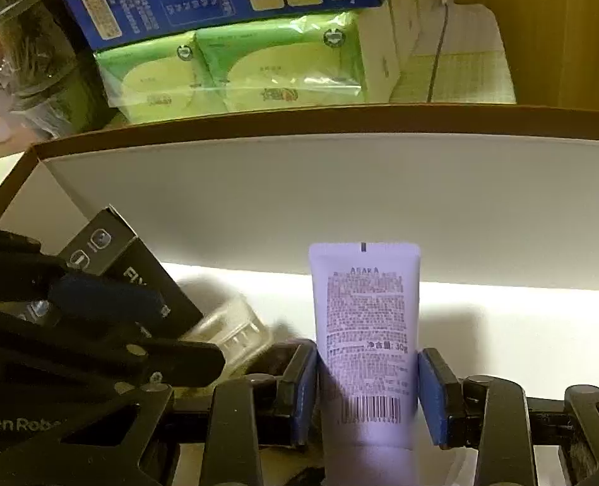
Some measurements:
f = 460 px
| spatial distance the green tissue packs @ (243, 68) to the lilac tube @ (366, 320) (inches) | 10 |
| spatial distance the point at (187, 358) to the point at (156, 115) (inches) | 12 |
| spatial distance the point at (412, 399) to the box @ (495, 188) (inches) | 4 |
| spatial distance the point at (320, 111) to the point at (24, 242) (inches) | 6 |
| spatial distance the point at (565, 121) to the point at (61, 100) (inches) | 18 |
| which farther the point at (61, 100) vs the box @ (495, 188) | point at (61, 100) |
